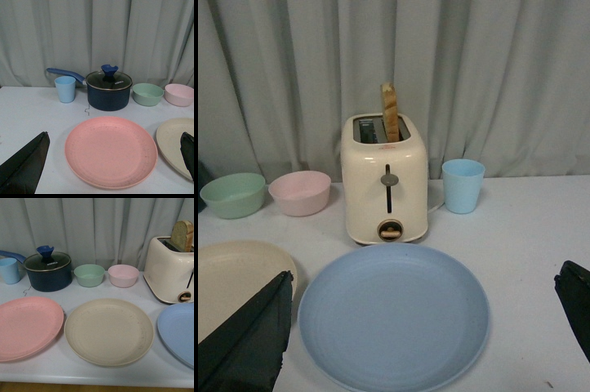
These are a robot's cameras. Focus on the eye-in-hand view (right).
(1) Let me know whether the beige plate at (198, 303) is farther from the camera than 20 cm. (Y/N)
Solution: Y
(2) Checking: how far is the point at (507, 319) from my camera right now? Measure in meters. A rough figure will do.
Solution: Maybe 0.40 m.
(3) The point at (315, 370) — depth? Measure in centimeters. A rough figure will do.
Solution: It's roughly 35 cm from the lens.
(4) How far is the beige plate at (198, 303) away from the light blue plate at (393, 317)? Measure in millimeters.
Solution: Close to 259 mm.
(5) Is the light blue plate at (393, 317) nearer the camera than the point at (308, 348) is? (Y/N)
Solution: N
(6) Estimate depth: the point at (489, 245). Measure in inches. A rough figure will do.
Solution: Depth: 21 in.
